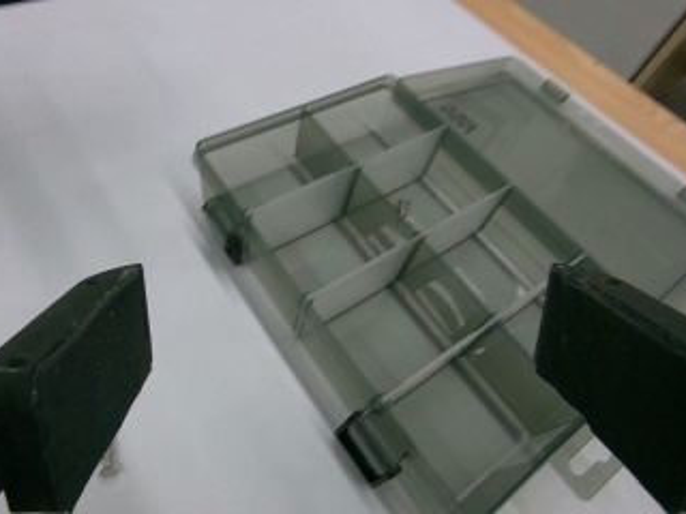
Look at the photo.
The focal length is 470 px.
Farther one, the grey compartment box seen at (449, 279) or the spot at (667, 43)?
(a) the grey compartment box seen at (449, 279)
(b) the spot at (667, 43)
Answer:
b
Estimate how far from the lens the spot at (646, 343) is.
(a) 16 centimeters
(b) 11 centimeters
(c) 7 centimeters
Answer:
c
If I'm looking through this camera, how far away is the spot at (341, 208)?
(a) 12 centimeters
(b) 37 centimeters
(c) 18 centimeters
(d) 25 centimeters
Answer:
d
